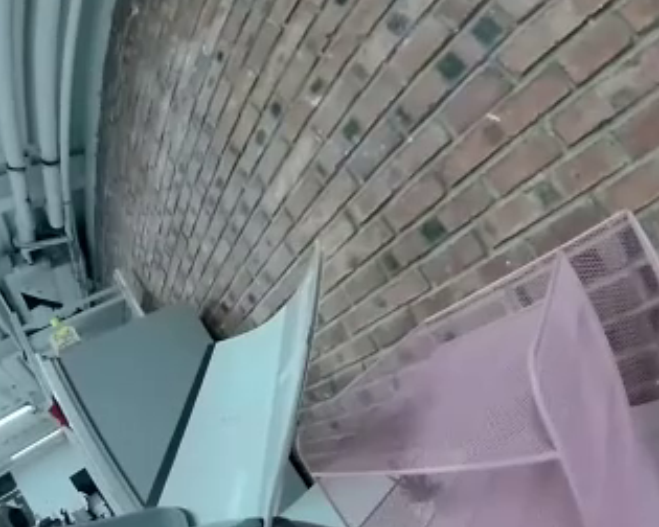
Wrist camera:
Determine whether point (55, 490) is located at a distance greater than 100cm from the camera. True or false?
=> true
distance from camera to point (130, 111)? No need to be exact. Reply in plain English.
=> Point (130, 111) sits about 107cm away.
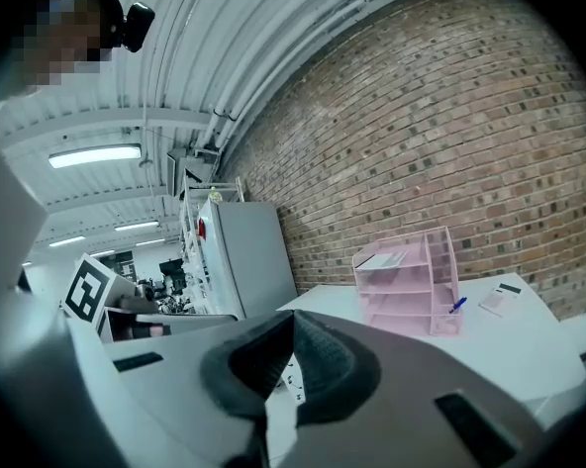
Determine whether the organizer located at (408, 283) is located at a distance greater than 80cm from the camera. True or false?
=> false
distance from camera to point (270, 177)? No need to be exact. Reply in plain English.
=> Point (270, 177) sits about 131cm away.
